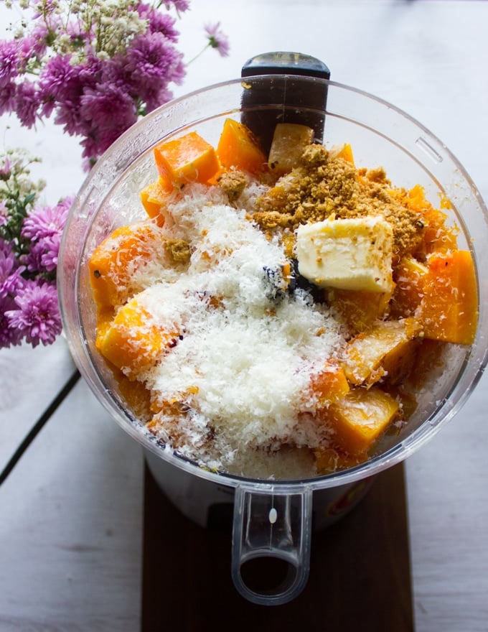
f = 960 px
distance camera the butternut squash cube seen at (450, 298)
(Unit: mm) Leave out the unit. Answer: 418
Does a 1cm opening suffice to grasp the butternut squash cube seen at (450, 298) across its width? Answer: No.
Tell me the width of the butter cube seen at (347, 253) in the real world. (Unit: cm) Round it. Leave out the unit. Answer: 4
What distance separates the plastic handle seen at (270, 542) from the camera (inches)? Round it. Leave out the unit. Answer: 16
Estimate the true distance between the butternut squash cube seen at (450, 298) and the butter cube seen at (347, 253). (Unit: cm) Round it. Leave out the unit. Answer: 5
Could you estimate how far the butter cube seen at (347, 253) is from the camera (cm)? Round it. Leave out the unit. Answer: 41
